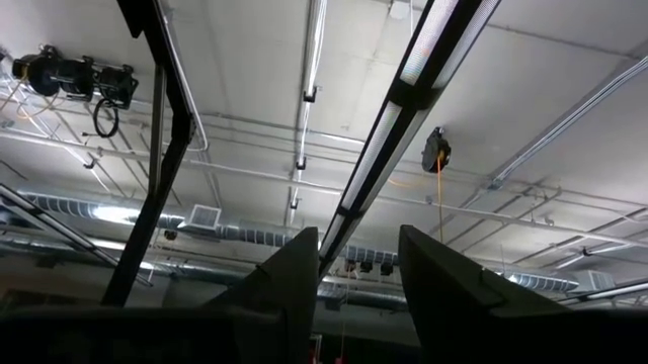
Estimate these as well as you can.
| the spot at (438, 125) or the spot at (263, 205) farther away | The spot at (263, 205). |
| more distant of the spot at (632, 52) / the spot at (34, 183) | The spot at (34, 183). |
| the spot at (375, 169) depth (from camera) | 1.83 meters. |
| the spot at (204, 129) z-depth | 3.07 meters. |
| the spot at (231, 121) depth from viewpoint | 2.94 meters. |
| the spot at (263, 205) ↔ the spot at (204, 129) distance | 1.40 meters. |
